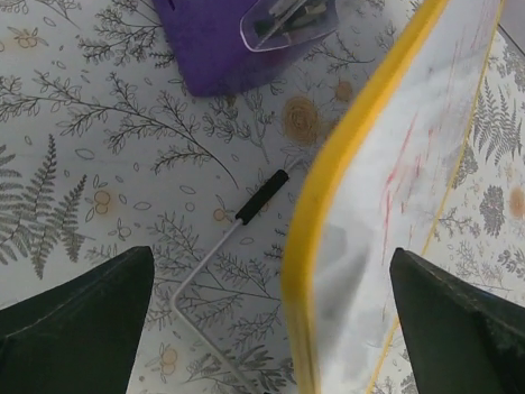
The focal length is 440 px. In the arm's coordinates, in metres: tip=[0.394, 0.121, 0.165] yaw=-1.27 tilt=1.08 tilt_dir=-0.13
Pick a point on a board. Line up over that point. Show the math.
Board: at (378, 183)
Where the gripper would land: (272, 258)
Error right in the picture ≈ 0.008 m
Error up in the picture ≈ 0.023 m
Picture right, in the arm's axes = (cos(yaw), sin(yaw)) = (cos(-1.27), sin(-1.27)) = (0.296, -0.955)
Picture up, in the arm's axes = (-sin(yaw), cos(yaw)) = (0.955, 0.296)
Move = error right × picture right + error up × picture up = 0.008 × (0.296, -0.955) + 0.023 × (0.955, 0.296) = (0.024, -0.001) m
Goal = tip + move = (0.394, 0.121) + (0.024, -0.001) = (0.418, 0.120) m
Length of the move = √(0.024² + (-0.001)²) = 0.024 m
Lined up already (within 0.02 m)? 0.024 ≥ 0.02, so no
